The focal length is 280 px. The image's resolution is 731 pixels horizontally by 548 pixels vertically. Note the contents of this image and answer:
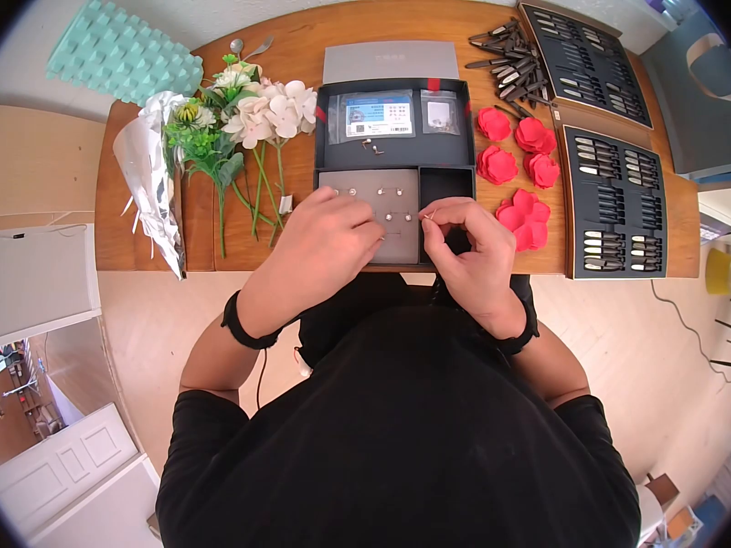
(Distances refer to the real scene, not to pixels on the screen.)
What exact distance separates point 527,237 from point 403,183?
0.178 meters

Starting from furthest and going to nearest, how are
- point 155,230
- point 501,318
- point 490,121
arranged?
point 155,230 > point 490,121 > point 501,318

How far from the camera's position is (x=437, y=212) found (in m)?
0.265

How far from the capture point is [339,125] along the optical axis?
0.355 meters

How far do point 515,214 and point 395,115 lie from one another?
0.685 ft

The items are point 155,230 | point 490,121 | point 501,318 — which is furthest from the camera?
point 155,230

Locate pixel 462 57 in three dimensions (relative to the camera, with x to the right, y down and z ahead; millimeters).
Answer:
(149, -333, 316)

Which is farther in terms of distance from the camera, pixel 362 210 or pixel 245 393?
pixel 245 393

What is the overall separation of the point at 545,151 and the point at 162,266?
678 mm

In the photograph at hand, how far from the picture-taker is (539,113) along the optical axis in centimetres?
31.1

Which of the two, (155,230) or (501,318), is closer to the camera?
(501,318)

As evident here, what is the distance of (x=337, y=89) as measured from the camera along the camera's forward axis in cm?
34.5

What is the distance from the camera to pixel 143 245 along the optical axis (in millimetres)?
439

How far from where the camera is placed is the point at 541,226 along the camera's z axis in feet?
1.060

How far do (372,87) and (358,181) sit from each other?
15.2 cm

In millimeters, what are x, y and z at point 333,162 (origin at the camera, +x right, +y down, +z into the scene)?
(-45, -156, 369)

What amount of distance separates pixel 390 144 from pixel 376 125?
0.034 meters

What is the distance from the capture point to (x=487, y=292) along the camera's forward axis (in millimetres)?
263

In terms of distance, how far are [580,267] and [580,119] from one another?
0.225 meters

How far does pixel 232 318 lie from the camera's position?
0.921 ft

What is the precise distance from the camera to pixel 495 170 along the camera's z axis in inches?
12.64

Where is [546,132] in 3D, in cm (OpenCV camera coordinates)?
(24.9, -19.7, 29.4)

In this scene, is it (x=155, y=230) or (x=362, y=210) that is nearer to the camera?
(x=362, y=210)
